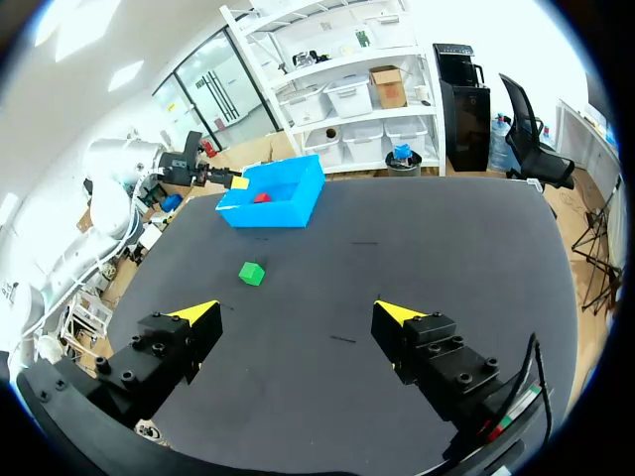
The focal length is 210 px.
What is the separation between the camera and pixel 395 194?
1.269ft

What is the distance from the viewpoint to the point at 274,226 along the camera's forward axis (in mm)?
454

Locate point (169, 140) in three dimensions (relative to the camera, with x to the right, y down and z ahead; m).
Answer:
(-3.240, -2.169, 3.865)

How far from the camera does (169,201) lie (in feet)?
9.417

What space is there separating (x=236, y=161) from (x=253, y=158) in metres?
0.409

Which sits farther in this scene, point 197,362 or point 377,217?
point 377,217

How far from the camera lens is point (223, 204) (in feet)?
1.609

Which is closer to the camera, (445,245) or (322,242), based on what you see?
(445,245)

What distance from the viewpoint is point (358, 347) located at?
0.761ft

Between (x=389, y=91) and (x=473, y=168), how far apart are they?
2.986ft

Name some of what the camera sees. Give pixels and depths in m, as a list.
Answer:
- green cube (252,273): 0.350 m
- box (291,210): 0.389 m

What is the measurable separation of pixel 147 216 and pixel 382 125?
13.502 ft

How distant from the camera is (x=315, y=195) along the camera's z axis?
1.473 feet

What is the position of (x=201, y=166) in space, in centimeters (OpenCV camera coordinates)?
(-20.5, -12.9, 36.5)

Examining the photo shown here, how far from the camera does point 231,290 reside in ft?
1.243

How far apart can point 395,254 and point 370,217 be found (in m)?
0.096

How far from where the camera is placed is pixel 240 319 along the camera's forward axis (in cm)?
32.5
